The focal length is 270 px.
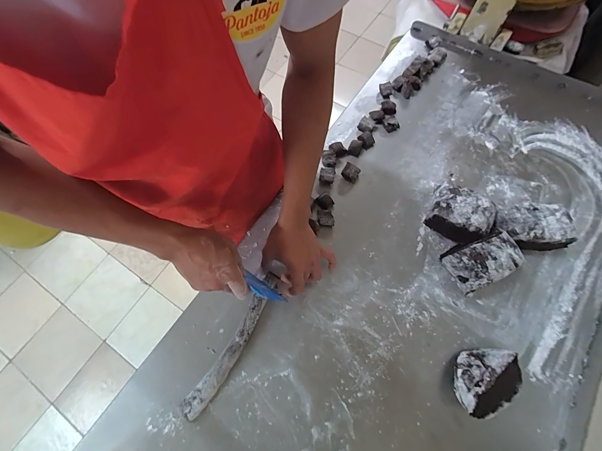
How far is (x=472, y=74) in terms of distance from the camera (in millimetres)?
688

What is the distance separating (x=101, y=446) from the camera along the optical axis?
42.4cm

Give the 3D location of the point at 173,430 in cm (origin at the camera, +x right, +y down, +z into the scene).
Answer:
(-20.1, 32.3, 43.2)

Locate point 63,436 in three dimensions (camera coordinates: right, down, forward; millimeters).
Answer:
(-969, 860, 1115)

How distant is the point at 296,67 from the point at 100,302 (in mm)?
1428

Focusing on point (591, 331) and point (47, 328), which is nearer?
point (591, 331)

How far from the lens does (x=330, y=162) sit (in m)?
0.595

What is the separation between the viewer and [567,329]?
1.541ft

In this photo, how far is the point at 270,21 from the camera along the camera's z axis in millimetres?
229

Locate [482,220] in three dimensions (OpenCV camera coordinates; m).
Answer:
(0.325, -0.010, 0.490)

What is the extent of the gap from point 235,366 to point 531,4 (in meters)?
1.112

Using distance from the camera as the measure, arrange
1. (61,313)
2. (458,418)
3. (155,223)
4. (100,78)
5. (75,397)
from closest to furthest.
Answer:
1. (100,78)
2. (155,223)
3. (458,418)
4. (75,397)
5. (61,313)

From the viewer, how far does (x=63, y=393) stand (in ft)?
3.859

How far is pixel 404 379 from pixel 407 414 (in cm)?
4.8

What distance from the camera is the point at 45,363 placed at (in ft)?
4.005

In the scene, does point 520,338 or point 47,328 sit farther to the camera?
point 47,328

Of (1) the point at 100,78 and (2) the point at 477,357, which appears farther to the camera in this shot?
(2) the point at 477,357

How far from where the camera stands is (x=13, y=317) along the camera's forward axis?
129.3cm

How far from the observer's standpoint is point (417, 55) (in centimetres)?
72.1

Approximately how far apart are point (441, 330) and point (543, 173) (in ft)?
1.360

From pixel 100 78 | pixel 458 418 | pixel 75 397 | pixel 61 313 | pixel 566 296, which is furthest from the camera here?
pixel 61 313

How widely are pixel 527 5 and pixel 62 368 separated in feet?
6.950

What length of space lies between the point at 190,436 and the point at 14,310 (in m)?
1.483
